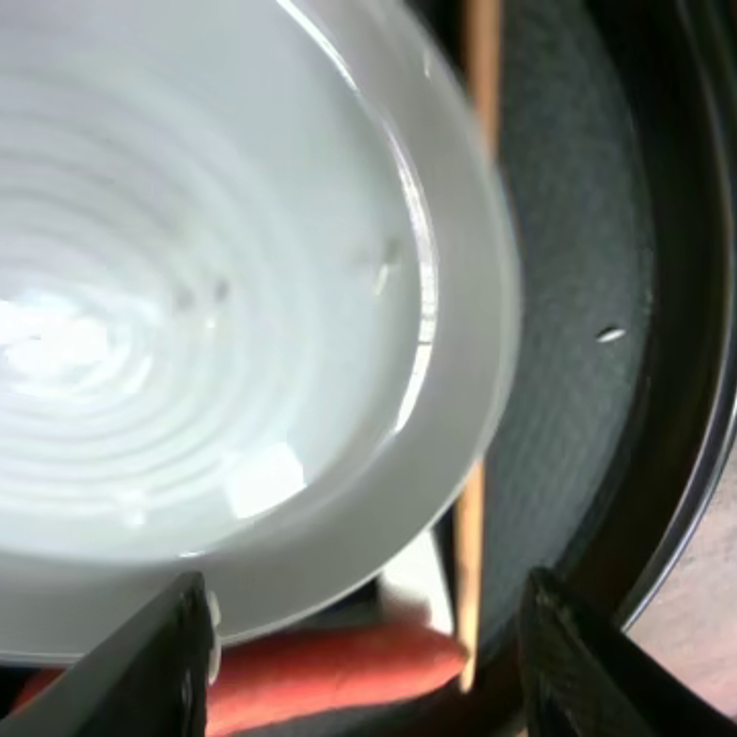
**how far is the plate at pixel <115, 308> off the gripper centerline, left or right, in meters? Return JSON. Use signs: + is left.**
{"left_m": 0.056}

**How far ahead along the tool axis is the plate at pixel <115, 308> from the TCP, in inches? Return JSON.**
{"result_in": 2.7}

